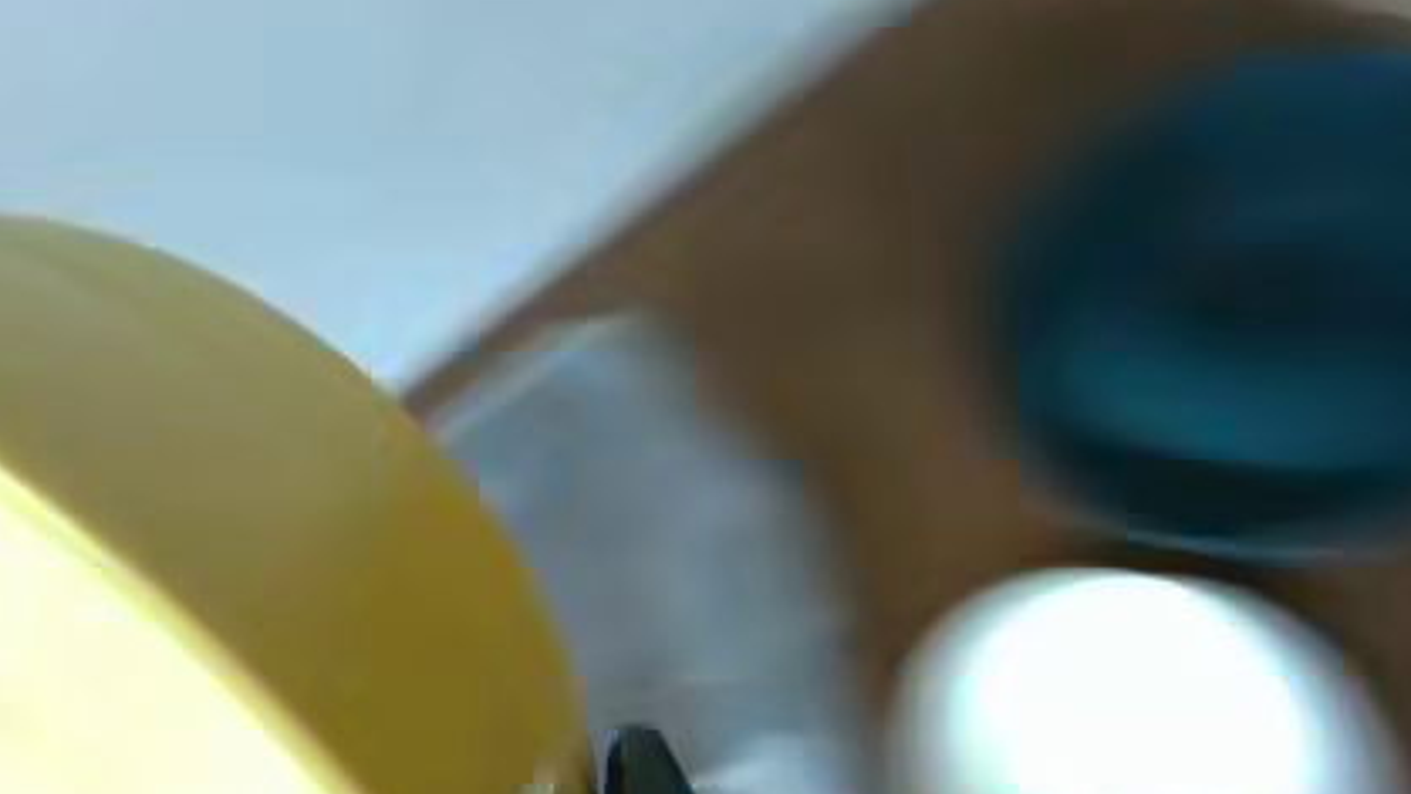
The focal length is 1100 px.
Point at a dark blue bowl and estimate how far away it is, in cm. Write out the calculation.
Pixel: (1274, 299)
Edges: (1258, 559), (1297, 57)
Apparent size = √((1297 − 1258)² + (559 − 57)²) = 504 px
True size ≈ 16.1 cm
Distance from the camera = focal length × true size ÷ apparent size = 1100 × 16.1 ÷ 504 = 35.1 cm
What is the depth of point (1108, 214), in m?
0.387
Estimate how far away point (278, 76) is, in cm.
49.0
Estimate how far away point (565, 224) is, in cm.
60.4
